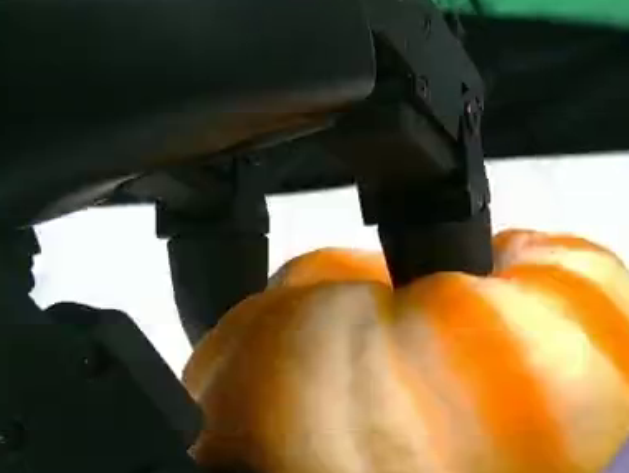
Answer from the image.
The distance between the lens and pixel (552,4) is 0.54 metres.
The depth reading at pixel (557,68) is 0.56 metres.
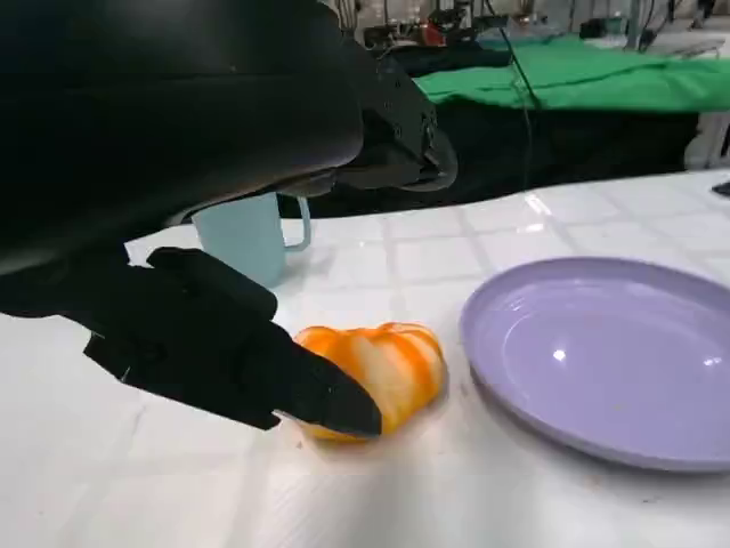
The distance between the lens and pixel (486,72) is 0.72 metres.
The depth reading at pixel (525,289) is 0.35 metres.
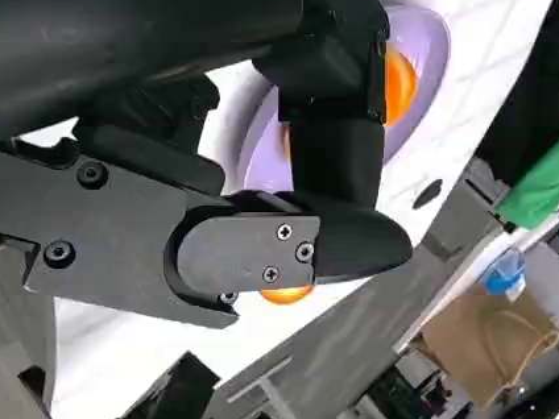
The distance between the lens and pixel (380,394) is 4.69 metres.
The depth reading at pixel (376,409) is 4.68 metres.
